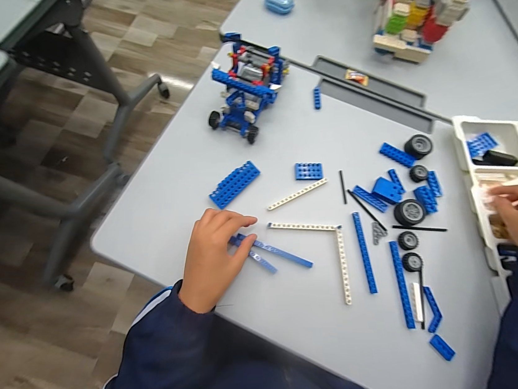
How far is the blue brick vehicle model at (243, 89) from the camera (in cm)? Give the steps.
Edges: (277, 46), (245, 139)
Actual size ≈ 17.2 cm
Size in the image = √((277 - 245)² + (139 - 46)²) = 98 px
Focal length ≈ 250 px
Distance = focal length × actual size / size in the image = 250 × 17.2 / 98 = 43.9 cm
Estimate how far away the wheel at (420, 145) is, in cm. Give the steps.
Edges: (409, 155), (428, 137)
Actual size ≈ 4.7 cm
Size in the image = √((428 - 409)² + (155 - 137)²) = 26 px
Distance = focal length × actual size / size in the image = 250 × 4.7 / 26 = 45.2 cm
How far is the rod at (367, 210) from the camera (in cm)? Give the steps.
Edges: (348, 189), (386, 231)
Actual size ≈ 9.8 cm
Size in the image = √((386 - 348)² + (231 - 189)²) = 57 px
Distance = focal length × actual size / size in the image = 250 × 9.8 / 57 = 43.0 cm
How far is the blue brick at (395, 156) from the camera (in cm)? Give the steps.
Edges: (380, 147), (414, 164)
Actual size ≈ 6.9 cm
Size in the image = √((414 - 380)² + (164 - 147)²) = 38 px
Distance = focal length × actual size / size in the image = 250 × 6.9 / 38 = 45.4 cm
